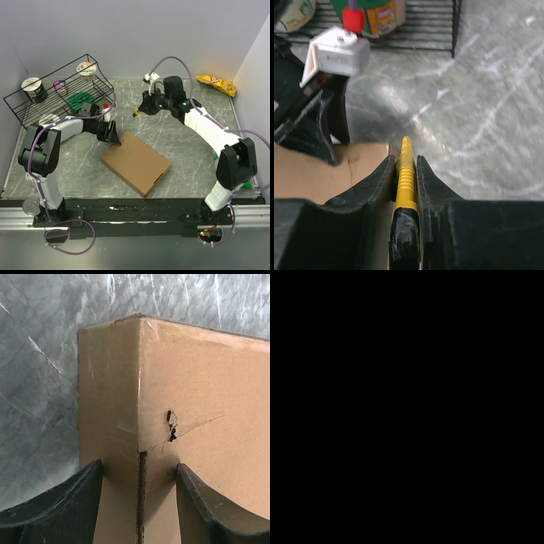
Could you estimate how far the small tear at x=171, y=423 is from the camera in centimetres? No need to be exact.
The small tear at x=171, y=423 sits about 14 cm away.
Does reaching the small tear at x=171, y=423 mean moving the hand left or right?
The answer is right.
